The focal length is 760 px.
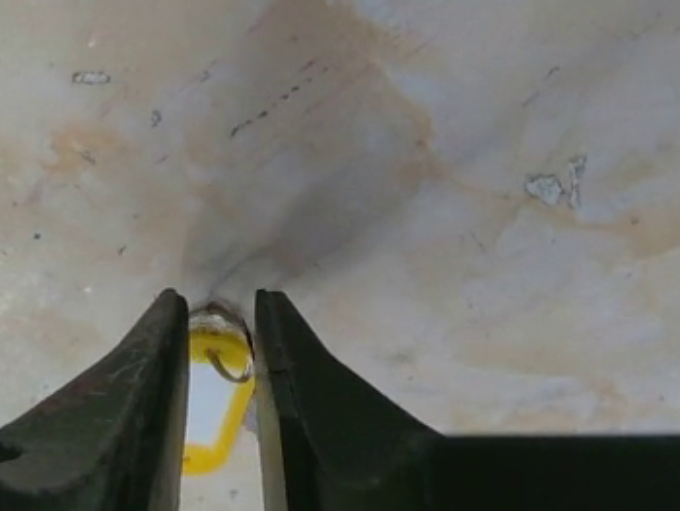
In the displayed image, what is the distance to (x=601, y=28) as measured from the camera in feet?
0.424

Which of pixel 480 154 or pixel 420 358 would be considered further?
pixel 420 358

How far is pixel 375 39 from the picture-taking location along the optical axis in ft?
0.413

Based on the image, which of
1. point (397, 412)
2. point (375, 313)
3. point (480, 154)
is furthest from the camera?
point (375, 313)

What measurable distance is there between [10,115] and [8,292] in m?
0.042

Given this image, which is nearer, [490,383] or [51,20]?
[51,20]

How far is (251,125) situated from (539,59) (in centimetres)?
5.0

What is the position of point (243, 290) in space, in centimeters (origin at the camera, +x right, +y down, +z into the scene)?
(-2.0, 0.7, 15.7)

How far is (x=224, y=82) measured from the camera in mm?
128

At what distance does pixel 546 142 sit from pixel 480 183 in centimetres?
1.4

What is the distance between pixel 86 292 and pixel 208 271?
1.02 inches

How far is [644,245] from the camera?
0.524ft

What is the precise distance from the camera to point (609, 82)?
0.445ft

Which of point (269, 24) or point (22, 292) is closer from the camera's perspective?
point (269, 24)

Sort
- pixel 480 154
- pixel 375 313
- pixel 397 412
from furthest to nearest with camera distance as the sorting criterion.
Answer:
pixel 375 313
pixel 480 154
pixel 397 412

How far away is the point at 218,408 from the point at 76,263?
0.166 ft

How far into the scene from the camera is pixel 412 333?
0.553ft

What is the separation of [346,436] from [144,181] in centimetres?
7.6

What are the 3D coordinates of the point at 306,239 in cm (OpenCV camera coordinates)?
(-0.7, -0.3, 15.0)

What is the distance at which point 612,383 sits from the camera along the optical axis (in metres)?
0.184

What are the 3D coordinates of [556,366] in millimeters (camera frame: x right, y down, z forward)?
(48, 24, 179)

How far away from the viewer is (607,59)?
0.133 meters

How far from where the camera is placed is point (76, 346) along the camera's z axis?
162mm
